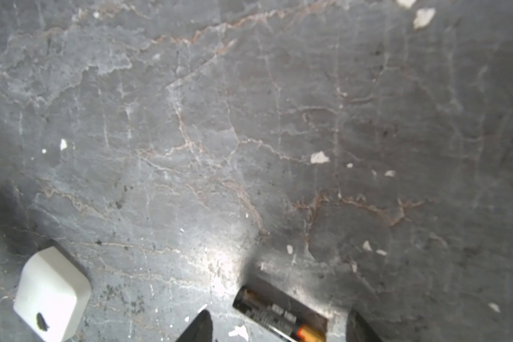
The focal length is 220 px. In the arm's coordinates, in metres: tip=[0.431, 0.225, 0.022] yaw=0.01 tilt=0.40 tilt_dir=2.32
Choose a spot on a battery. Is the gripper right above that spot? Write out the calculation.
Battery: pixel (287, 323)
Spot straight below the gripper: (283, 305)
Error right in the picture ~ 0.003 m
Error up in the picture ~ -0.007 m
Picture right, in the arm's axes = (cos(yaw), sin(yaw)) = (cos(0.01), sin(0.01)) = (1.000, 0.010)
Picture up, in the arm's axes = (-sin(yaw), cos(yaw)) = (-0.010, 1.000)
Move = error right * picture right + error up * picture up = 0.003 * (1.000, 0.010) + (-0.007) * (-0.010, 1.000) = (0.003, -0.007) m
Goal = tip + move = (0.431, 0.225) + (0.003, -0.007) = (0.434, 0.218) m
Length of the move = sqrt(0.003**2 + (-0.007)**2) = 0.008 m
Lined up (within 0.02 m)? 0.008 < 0.02, so yes
